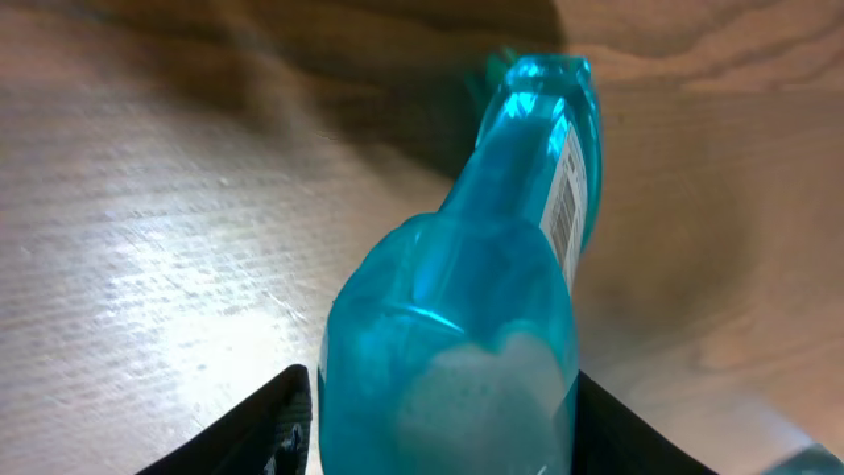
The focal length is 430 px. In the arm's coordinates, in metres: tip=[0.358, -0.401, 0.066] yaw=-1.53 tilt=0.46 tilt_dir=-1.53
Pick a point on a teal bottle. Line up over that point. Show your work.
Teal bottle: pixel (450, 355)
Where the gripper would land: (333, 252)
Offset right in the image ≈ -0.002 m
Offset up in the image ≈ 0.025 m, after correcting for the viewing angle (in raw pixels, the point is below the landing spot)
Image right, in the arm's axes = (cos(yaw), sin(yaw)) = (cos(-1.53), sin(-1.53)) = (0.041, -0.999)
Image up, in the arm's axes = (-sin(yaw), cos(yaw)) = (0.999, 0.041)
Move = offset right × image right + offset up × image up = -0.002 × (0.041, -0.999) + 0.025 × (0.999, 0.041) = (0.025, 0.003) m
Goal = tip + move = (0.358, -0.401) + (0.025, 0.003) = (0.383, -0.398) m
Distance to move = √(0.025² + 0.003²) = 0.025 m
Lined up before the move (within 0.02 m)? 0.025 ≥ 0.02, so no
